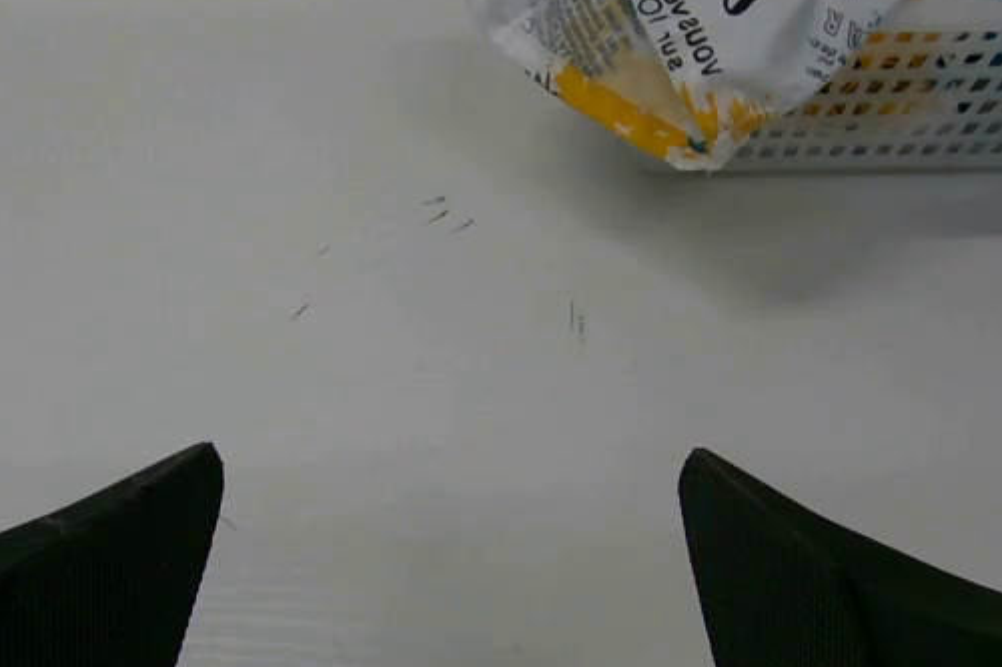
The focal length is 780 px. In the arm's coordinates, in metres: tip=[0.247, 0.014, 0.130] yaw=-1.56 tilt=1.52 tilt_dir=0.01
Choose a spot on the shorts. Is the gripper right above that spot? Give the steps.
Shorts: pixel (702, 1)
Where the gripper would land: (485, 661)
Gap right in the picture ~ 0.080 m
Gap up in the picture ~ 0.176 m
Picture right, in the arm's axes = (cos(yaw), sin(yaw)) = (cos(-1.56), sin(-1.56)) = (0.011, -1.000)
Picture up, in the arm's axes = (-sin(yaw), cos(yaw)) = (1.000, 0.011)
Move = gap right * picture right + gap up * picture up = 0.080 * (0.011, -1.000) + 0.176 * (1.000, 0.011) = (0.177, -0.078) m
Target = tip + move = (0.247, 0.014) + (0.177, -0.078) = (0.424, -0.064) m
Length of the move = sqrt(0.177**2 + (-0.078)**2) = 0.193 m
Lined up (within 0.02 m)? 0.193 >= 0.02, so no
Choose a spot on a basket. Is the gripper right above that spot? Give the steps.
Basket: pixel (942, 91)
Where the gripper would land: (485, 661)
Gap right in the picture ~ 0.192 m
Gap up in the picture ~ 0.207 m
Picture right, in the arm's axes = (cos(yaw), sin(yaw)) = (cos(-1.56), sin(-1.56)) = (0.011, -1.000)
Picture up, in the arm's axes = (-sin(yaw), cos(yaw)) = (1.000, 0.011)
Move = gap right * picture right + gap up * picture up = 0.192 * (0.011, -1.000) + 0.207 * (1.000, 0.011) = (0.209, -0.190) m
Target = tip + move = (0.247, 0.014) + (0.209, -0.190) = (0.456, -0.176) m
Length of the move = sqrt(0.209**2 + (-0.190)**2) = 0.282 m
Lined up (within 0.02 m)? 0.282 >= 0.02, so no
